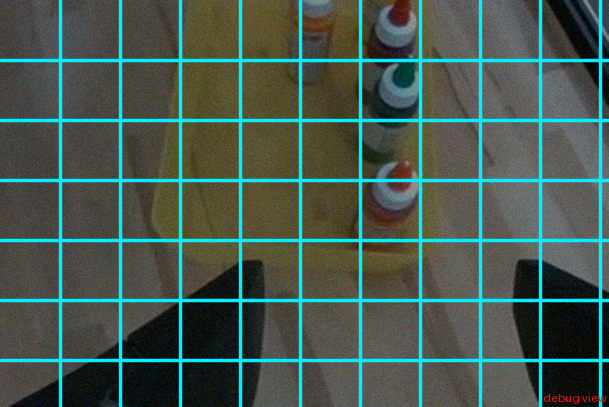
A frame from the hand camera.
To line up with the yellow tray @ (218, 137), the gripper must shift left.
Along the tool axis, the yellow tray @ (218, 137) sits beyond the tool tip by 367mm.
